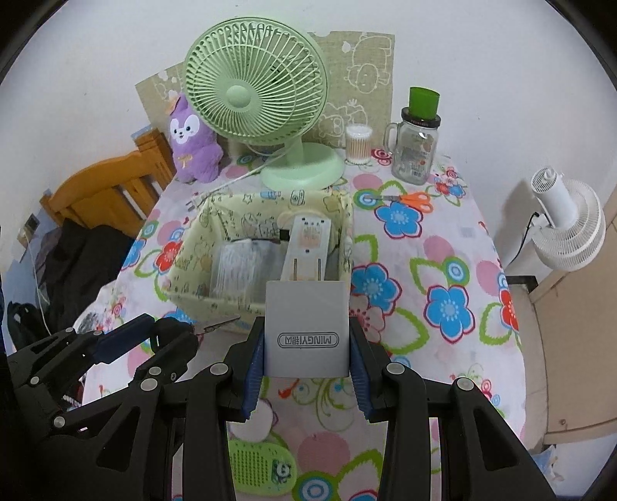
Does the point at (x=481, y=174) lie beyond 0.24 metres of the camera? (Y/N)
Y

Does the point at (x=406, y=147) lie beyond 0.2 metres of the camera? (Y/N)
Y

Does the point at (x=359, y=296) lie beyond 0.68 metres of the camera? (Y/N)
N

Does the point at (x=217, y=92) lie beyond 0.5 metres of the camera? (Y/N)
N

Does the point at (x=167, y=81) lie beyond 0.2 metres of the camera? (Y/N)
Y

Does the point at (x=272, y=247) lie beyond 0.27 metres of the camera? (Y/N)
Y

